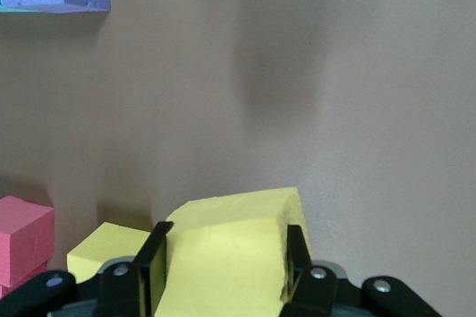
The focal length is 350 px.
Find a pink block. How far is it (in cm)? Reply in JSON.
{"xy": [8, 236], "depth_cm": 32.8}
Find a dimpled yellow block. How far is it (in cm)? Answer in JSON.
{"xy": [114, 241], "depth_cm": 34.2}
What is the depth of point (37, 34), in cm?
34.3
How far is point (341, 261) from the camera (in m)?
0.329
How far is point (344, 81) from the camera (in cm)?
29.5
